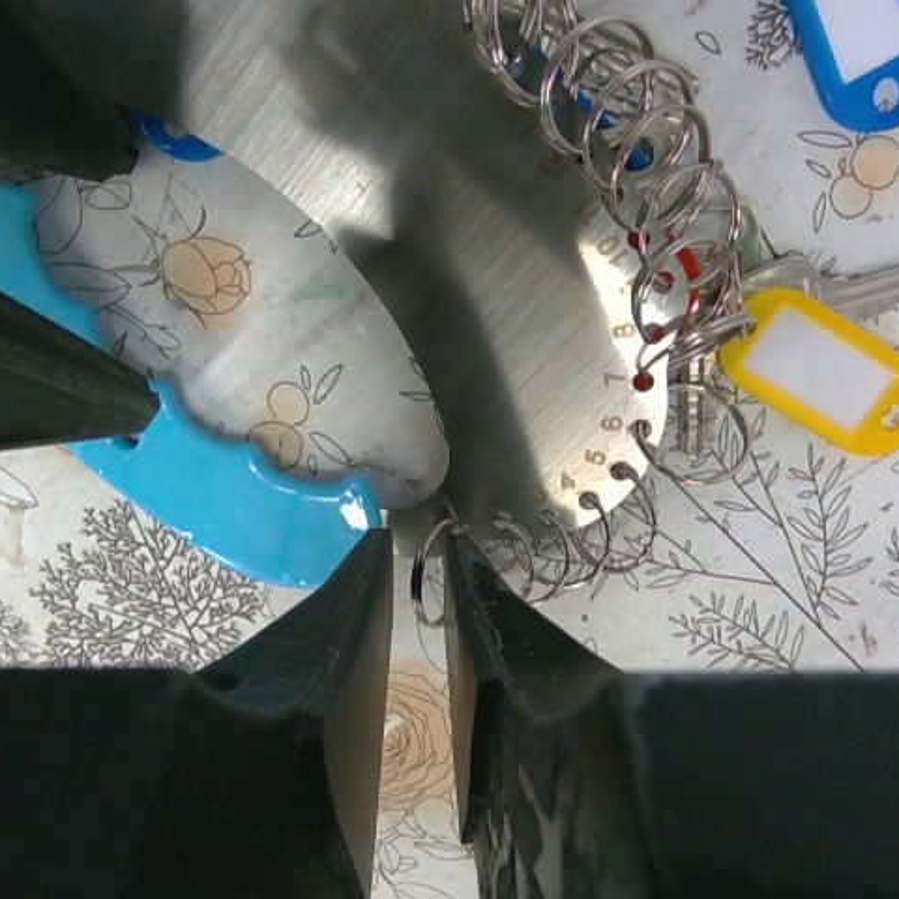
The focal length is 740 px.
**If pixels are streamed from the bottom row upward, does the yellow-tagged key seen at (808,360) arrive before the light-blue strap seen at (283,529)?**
no

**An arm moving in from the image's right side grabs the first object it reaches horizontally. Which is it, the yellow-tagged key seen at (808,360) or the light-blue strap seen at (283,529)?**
the yellow-tagged key

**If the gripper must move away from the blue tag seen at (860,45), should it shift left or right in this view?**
left

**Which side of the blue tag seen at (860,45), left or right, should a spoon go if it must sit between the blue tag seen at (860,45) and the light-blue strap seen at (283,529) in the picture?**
left

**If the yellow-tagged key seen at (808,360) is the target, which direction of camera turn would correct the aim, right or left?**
right

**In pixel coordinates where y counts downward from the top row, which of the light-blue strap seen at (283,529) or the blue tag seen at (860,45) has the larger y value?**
the light-blue strap

